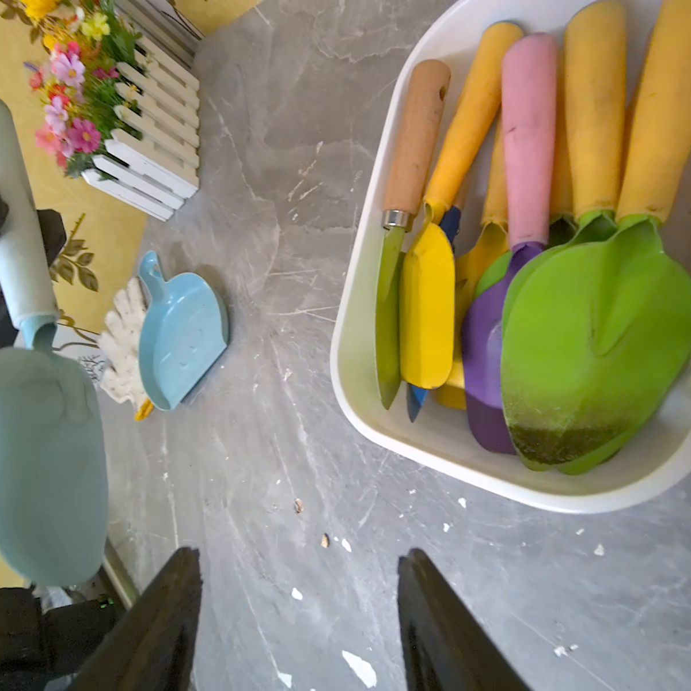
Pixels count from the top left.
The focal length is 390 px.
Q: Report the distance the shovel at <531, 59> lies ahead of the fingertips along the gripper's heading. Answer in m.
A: Something like 0.175 m.
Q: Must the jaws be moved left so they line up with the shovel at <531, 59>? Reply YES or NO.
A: NO
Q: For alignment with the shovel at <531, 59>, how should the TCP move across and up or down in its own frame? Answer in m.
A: Shift 0.119 m to the right and 0.122 m up.
